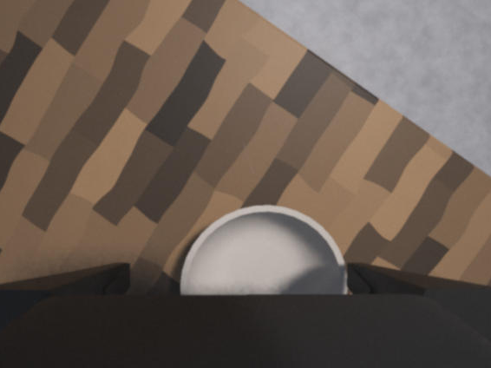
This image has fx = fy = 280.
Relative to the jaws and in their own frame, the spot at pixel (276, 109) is 2.0 cm right, 7.8 cm up and 3.0 cm forward.
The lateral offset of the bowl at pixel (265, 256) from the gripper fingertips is 1.4 cm right.
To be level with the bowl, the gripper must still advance 2.7 cm.
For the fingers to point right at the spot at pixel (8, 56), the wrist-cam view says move up.
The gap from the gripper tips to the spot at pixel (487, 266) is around 15.1 cm.
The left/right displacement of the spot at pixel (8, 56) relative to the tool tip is 12.1 cm left.
